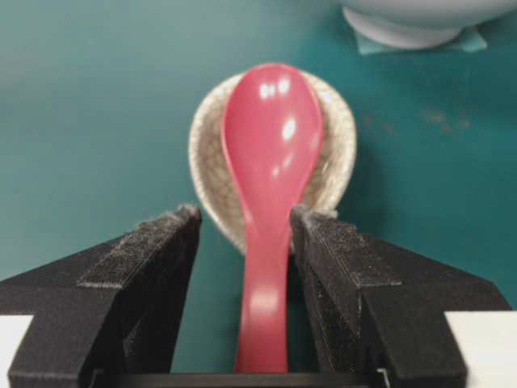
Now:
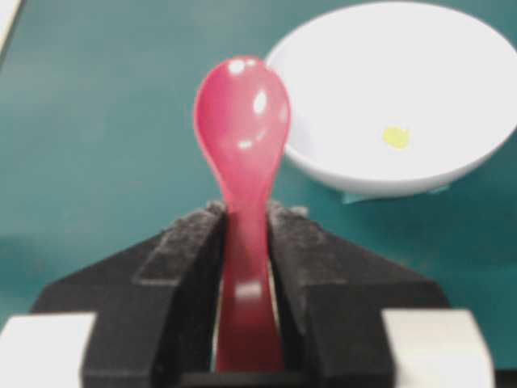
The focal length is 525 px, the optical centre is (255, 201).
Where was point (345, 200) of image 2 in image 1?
[360, 51]
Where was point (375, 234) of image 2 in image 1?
[400, 87]
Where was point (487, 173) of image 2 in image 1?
out of view
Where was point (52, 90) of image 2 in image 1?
out of view
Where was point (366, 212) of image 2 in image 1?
[388, 65]
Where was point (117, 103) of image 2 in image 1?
out of view
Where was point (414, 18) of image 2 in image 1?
out of view
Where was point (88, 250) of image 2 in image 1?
[22, 81]
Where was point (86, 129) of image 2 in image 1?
out of view
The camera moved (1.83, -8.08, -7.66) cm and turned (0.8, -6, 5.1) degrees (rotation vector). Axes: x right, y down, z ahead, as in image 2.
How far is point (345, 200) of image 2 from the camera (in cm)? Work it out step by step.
In image 1: (360, 51)
Lens distortion: small
With the camera's turn undone = (360, 51) rotated by (-0.8, 6, -5.1) degrees = (404, 44)
Shift in y = 44 − 200 = -156 px
Pixels from centre = 44 − 201 = -157 px
Depth = (focal length × move down − pixels from centre × move ahead) ÷ shift = (525 × (-8.08) − (-157) × (-7.66)) ÷ (-156) = (-4242 − 1202.62) ÷ (-156) = -5444.62 ÷ (-156) = 34.9 cm
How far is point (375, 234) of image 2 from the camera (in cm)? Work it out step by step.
In image 1: (400, 87)
Lens distortion: small
With the camera's turn undone = (400, 87) rotated by (-0.8, 6, -5.1) degrees = (450, 76)
Shift in y = 76 − 234 = -158 px
Pixels from centre = 76 − 201 = -125 px
Depth = (focal length × move down − pixels from centre × move ahead) ÷ shift = (525 × (-8.08) − (-125) × (-7.66)) ÷ (-158) = (-4242 − 957.5) ÷ (-158) = -5199.5 ÷ (-158) = 32.9 cm
